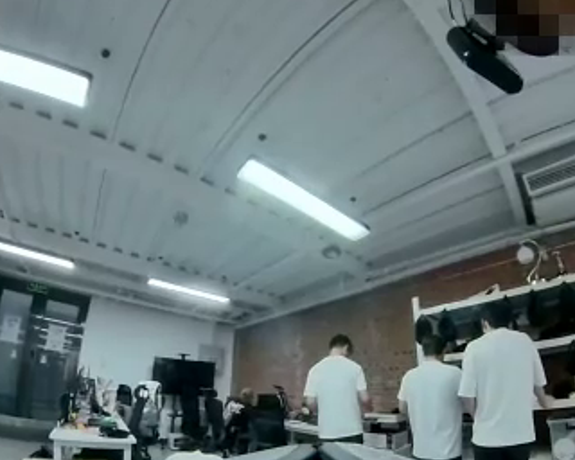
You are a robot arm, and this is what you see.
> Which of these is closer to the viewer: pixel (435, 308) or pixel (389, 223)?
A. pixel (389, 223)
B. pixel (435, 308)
B.
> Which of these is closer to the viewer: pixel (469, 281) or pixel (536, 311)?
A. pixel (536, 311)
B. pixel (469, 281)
A.
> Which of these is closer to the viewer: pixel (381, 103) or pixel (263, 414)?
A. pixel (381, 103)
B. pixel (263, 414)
A.
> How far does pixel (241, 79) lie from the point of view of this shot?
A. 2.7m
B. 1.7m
B.
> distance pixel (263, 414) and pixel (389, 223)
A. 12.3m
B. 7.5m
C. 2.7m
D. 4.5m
C.
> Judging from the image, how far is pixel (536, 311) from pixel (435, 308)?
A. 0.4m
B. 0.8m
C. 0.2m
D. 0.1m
B.
